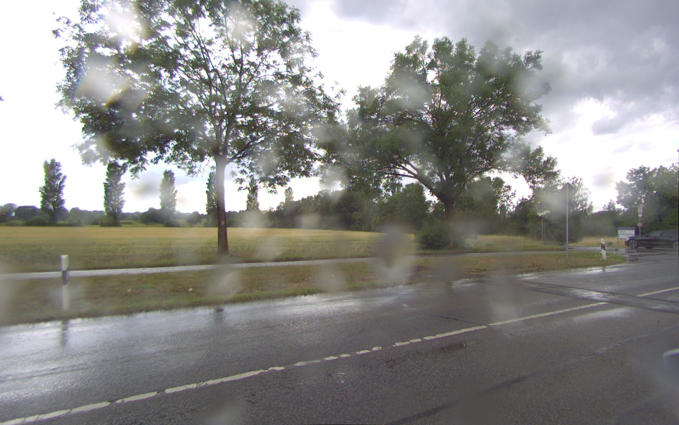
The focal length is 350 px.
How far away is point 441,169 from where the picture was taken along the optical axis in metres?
20.2

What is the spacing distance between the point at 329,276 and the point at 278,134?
21.4ft

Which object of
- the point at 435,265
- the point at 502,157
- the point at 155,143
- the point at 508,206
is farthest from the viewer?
the point at 508,206

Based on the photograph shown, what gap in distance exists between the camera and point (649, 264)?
1303cm

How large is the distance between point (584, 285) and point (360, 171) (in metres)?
12.2

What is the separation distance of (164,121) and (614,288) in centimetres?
1271

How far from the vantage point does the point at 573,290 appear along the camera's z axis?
25.5 ft

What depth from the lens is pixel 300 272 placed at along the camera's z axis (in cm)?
1070

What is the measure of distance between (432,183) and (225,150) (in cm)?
1239

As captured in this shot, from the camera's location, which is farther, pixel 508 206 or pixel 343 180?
pixel 508 206

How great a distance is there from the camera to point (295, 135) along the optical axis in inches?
575

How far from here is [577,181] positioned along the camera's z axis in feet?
191

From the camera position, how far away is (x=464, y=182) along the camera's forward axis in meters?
21.5

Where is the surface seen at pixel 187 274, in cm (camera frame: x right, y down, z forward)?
(-446, 164, 1004)

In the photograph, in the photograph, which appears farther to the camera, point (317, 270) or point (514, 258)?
point (514, 258)

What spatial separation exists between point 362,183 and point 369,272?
8094mm

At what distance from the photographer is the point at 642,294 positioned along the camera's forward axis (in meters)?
7.37

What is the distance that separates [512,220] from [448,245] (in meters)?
53.6

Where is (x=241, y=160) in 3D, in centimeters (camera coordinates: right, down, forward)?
(-588, -302, 2031)

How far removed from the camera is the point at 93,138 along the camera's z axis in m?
11.8

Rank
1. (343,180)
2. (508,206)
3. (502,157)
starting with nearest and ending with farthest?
(343,180) < (502,157) < (508,206)

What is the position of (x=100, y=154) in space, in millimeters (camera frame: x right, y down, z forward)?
(-8379, -2013, 12083)
